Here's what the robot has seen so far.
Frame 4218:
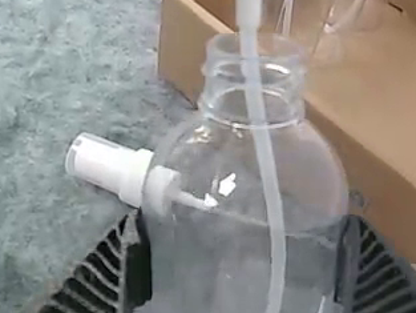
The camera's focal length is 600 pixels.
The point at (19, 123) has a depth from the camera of 10.5 in.
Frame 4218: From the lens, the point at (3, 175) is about 9.9 in away.
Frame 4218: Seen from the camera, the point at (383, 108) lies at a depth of 11.8 in.
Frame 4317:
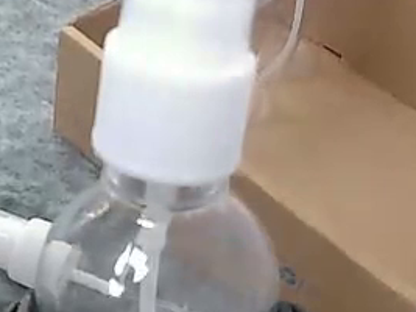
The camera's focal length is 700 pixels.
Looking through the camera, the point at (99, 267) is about 4.6 in away.
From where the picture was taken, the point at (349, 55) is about 14.0 in away.
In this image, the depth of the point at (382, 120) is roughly 13.3 in.
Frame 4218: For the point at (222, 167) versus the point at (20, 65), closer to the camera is the point at (222, 167).
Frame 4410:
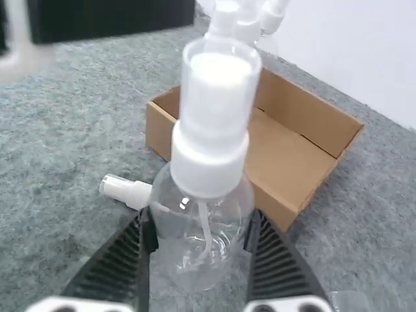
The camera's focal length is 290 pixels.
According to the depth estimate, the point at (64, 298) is 2.9 in from the camera.
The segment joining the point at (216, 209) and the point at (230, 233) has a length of 0.6 in.
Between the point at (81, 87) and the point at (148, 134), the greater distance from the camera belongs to the point at (81, 87).
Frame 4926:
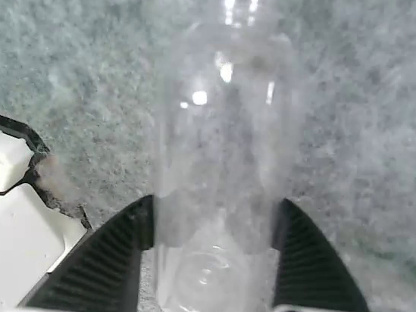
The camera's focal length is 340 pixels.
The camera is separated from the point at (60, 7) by 5.1 in.
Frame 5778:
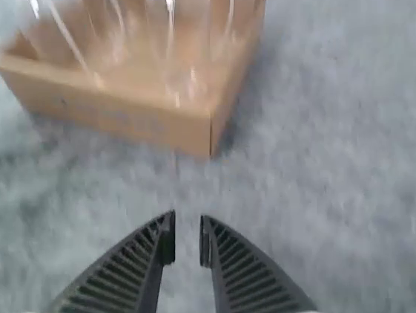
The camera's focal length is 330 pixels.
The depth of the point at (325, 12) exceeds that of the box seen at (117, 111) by 4.0 in.
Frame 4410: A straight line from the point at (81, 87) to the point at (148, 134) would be 4.5 in long.
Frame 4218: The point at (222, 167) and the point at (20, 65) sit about 7.5 in from each other.
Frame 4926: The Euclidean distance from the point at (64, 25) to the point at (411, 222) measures 6.1 in.
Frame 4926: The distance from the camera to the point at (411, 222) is 5.2 in.
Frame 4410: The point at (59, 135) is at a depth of 10.9 in.
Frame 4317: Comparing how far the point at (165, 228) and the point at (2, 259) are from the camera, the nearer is the point at (165, 228).
